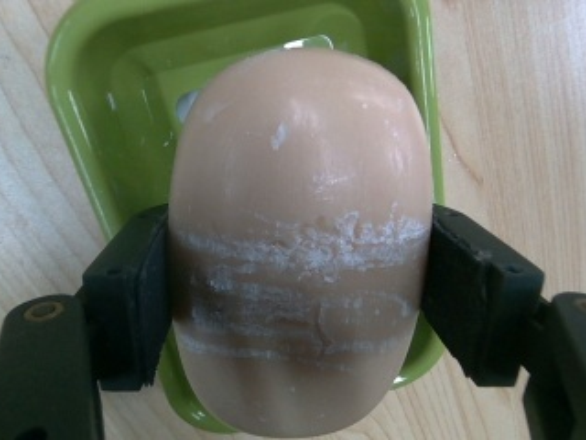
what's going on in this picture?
a dark gripper has its fingers on either side of a smooth tan, rounded bar with whitish marks, above a green dish on a light wood-grain surface.
what is distance of the green soap dish at (114, 90) to the camera
Measure in metres. Format: JSON
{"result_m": 0.107}
Which object lies further away from the lens, point (222, 19) or point (85, 235)? Format: JSON
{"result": "point (85, 235)"}
If I'm looking through this camera, how far away is point (510, 134)? Measure in metres. Format: JSON
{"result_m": 0.152}
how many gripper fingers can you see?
there are two gripper fingers in view.
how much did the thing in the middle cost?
can't tell its price from a photo.
In this image, is point (455, 184) over 0.2 metres away from the camera? Format: JSON
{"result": false}
